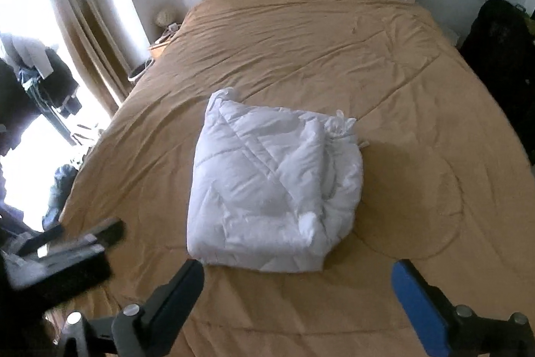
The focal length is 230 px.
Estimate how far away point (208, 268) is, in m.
0.417
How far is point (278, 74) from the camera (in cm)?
67.6
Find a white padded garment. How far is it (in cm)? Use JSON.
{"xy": [269, 187], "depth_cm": 36.4}
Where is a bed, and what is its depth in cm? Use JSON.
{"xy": [376, 57], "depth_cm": 69.9}
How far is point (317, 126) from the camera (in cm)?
41.1
